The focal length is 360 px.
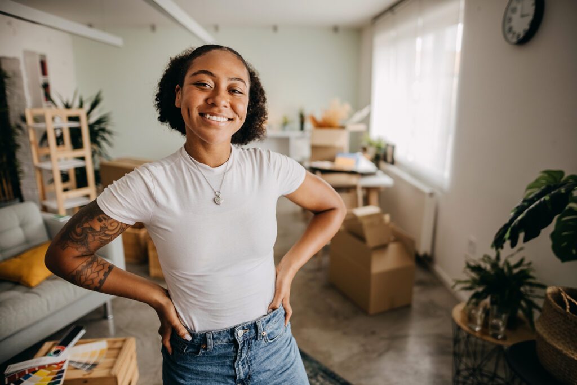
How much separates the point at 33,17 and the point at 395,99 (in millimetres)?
3779

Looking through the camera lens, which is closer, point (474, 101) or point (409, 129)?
point (474, 101)

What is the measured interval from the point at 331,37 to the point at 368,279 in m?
4.88

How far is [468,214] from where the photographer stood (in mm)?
2785

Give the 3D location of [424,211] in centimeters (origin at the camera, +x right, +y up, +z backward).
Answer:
(125, -18, -331)

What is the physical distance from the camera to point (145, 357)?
2.26m

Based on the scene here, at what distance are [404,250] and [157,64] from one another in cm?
562

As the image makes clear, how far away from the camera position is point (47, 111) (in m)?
3.67

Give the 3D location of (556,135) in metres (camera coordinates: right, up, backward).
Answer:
(1.42, 0.30, -1.91)

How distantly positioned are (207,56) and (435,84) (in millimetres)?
3053

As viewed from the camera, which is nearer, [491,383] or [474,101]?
[491,383]

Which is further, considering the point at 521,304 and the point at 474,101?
the point at 474,101

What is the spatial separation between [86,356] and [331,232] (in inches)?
54.8

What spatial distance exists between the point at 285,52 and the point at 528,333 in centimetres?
559

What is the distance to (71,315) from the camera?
232 cm

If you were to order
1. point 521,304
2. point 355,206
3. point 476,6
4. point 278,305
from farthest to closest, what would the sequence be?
point 355,206 > point 476,6 > point 521,304 > point 278,305

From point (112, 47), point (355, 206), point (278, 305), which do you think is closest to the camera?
point (278, 305)

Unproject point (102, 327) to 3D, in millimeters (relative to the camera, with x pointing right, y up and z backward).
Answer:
(-1323, -957, -2555)

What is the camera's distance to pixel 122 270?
0.94 meters

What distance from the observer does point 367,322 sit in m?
2.60

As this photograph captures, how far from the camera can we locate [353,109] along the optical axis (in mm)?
6496

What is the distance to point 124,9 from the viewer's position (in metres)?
4.94

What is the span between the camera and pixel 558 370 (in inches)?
52.2
